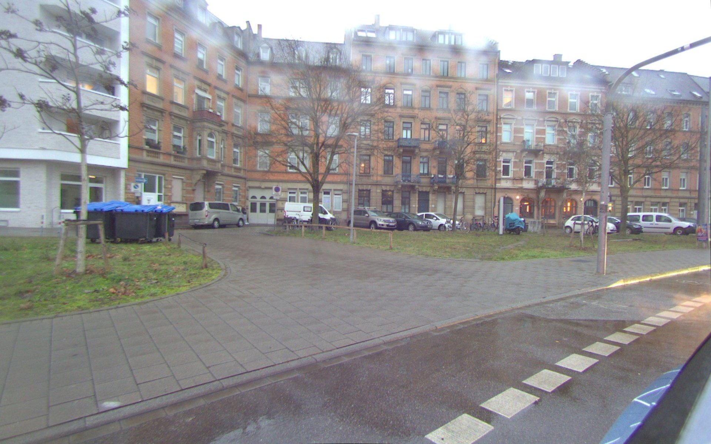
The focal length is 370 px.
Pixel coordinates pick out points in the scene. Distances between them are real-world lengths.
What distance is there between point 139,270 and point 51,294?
1.80 m

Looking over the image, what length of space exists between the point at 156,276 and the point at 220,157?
2857 cm

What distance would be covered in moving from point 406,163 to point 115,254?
31.7 m

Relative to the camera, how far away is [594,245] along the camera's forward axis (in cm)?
1682

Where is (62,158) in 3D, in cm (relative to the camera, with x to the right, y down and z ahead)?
(-1666, -332, 2121)

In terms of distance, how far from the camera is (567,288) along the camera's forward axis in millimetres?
7983

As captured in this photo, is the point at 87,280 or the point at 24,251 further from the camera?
the point at 24,251

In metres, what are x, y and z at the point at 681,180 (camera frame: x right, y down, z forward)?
(38.20, -4.15, 42.46)

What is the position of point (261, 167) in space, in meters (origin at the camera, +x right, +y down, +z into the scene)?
(-9.03, -4.92, 37.17)

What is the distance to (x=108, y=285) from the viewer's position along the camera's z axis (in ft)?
21.0

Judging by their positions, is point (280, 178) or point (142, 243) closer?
point (142, 243)

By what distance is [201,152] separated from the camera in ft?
97.8

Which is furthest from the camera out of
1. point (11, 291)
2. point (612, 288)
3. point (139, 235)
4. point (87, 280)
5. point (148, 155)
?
point (148, 155)

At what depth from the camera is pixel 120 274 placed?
702cm

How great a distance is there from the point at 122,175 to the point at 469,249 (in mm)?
22534

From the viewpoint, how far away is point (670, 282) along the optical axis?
30.1 ft

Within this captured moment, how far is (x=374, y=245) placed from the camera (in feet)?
47.2

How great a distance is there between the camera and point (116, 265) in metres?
8.77

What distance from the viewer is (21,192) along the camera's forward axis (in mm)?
21280

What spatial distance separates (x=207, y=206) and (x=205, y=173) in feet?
20.2

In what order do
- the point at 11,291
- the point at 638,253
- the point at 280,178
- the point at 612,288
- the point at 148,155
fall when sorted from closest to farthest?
the point at 11,291 → the point at 612,288 → the point at 638,253 → the point at 148,155 → the point at 280,178

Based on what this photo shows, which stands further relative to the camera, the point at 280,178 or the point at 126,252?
the point at 280,178

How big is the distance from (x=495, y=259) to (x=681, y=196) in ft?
152
